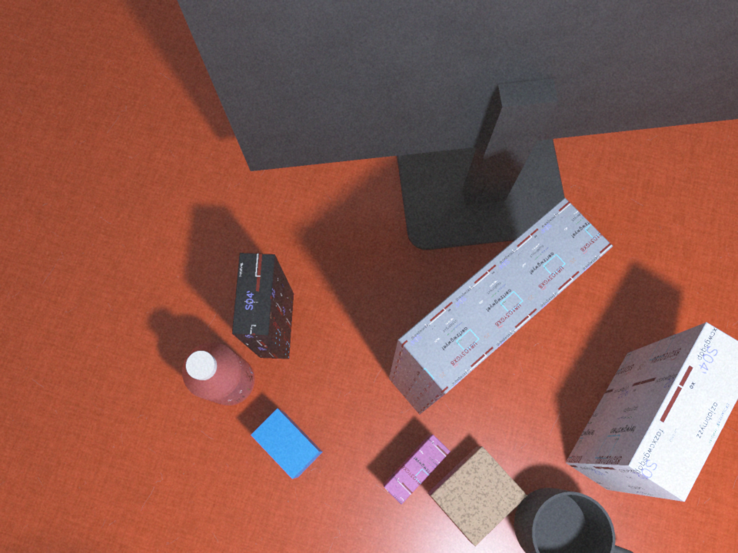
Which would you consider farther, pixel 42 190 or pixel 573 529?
pixel 42 190

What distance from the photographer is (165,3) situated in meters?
1.01

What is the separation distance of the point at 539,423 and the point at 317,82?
1.658 ft

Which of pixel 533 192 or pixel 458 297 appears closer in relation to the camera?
pixel 458 297

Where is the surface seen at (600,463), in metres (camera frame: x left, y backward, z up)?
(-0.245, -0.717, -0.198)

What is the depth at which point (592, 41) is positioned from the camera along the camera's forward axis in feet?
2.01

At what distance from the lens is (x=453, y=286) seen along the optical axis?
0.90 metres

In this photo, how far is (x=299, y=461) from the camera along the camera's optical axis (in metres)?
0.78

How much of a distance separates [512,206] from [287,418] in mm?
411

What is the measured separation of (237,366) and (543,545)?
16.74 inches

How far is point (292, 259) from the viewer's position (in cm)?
91.2

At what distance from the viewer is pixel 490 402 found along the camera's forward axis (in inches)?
33.95

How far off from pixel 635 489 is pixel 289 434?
38.6 cm

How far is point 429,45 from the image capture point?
0.59m

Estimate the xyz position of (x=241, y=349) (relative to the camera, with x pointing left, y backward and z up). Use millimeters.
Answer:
(167, -881, -96)

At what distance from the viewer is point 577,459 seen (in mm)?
801
